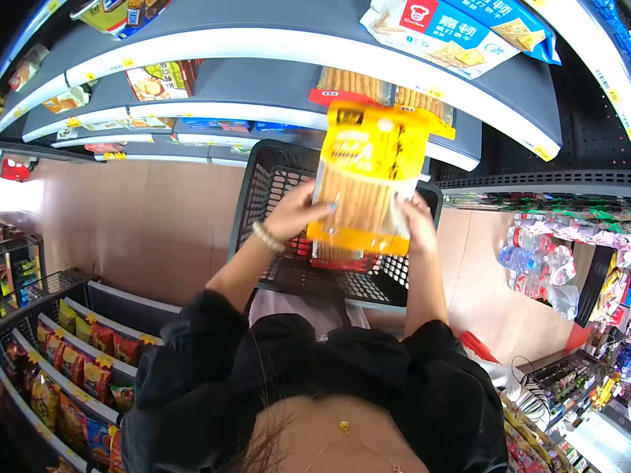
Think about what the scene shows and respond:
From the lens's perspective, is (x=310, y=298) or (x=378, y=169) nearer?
(x=378, y=169)

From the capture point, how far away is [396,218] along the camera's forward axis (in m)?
0.38

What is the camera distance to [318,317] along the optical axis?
0.47 meters

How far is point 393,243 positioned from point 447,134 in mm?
302

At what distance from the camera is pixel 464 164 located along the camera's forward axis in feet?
1.76

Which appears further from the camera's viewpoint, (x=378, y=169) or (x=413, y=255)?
(x=413, y=255)

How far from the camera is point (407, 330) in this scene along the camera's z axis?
39.8cm

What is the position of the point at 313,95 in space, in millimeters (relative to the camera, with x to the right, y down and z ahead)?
(-8, -276, 424)

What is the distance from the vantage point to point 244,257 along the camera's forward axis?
0.35 meters

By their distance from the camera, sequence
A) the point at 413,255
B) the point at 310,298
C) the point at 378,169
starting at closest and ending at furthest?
1. the point at 378,169
2. the point at 413,255
3. the point at 310,298

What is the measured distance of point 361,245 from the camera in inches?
14.87

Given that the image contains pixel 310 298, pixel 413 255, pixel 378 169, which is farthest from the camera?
pixel 310 298

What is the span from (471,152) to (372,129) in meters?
0.31

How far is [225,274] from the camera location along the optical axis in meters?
0.34

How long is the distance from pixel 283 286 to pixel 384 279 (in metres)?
0.41

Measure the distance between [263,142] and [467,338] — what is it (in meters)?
1.79

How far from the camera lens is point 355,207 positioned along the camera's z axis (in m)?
0.37

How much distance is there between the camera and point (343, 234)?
378 mm

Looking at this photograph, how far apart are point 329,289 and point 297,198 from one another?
31.1 cm

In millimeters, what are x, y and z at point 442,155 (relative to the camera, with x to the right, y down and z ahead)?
(336, -219, 565)

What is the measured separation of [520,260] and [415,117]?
5.191ft

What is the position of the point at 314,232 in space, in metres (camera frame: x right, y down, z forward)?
(-0.002, -0.006, 0.390)
